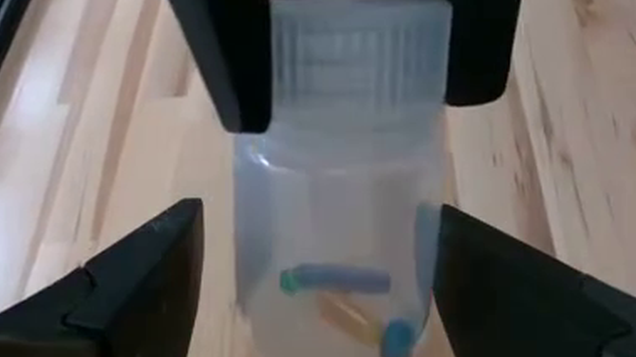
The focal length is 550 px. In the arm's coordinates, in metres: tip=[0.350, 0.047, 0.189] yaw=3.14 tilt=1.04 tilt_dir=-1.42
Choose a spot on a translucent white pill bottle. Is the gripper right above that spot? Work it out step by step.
Translucent white pill bottle: at (339, 233)
Going straight down, the gripper lands at: (322, 232)
Offset right in the image ~ 0.007 m
Offset up in the image ~ -0.016 m
Image right, in the arm's axes = (cos(yaw), sin(yaw)) = (cos(3.14), sin(3.14)) = (-1.000, 0.002)
Image up, in the arm's axes = (-sin(yaw), cos(yaw)) = (-0.002, -1.000)
Move = offset right * image right + offset up * image up = 0.007 * (-1.000, 0.002) + (-0.016) * (-0.002, -1.000) = (-0.007, 0.016) m
Goal = tip + move = (0.350, 0.047) + (-0.007, 0.016) = (0.343, 0.063) m
Distance to move = sqrt((-0.007)**2 + 0.016**2) = 0.017 m
Lined up (within 0.02 m)? 0.017 < 0.02, so yes
